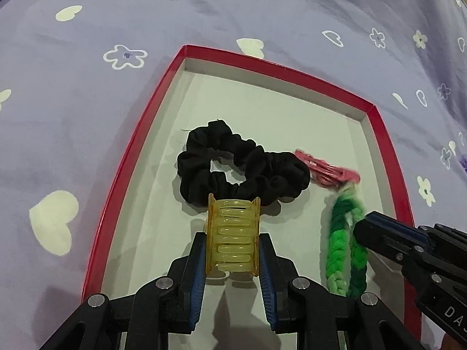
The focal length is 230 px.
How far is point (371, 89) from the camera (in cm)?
25.4
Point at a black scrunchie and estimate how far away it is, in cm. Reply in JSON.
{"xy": [274, 174], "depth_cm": 14.0}
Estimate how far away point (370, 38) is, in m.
0.30
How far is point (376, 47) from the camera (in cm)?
30.4
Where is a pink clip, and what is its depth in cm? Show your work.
Pixel: (326, 174)
Edge pixels: (320, 185), (328, 163)
Size in pixels = √((328 - 320)² + (185 - 163)²) = 23 px
Physical size ≈ 1.8 cm
Distance = focal length × physical size / size in pixels = 230 × 1.8 / 23 = 18.0 cm
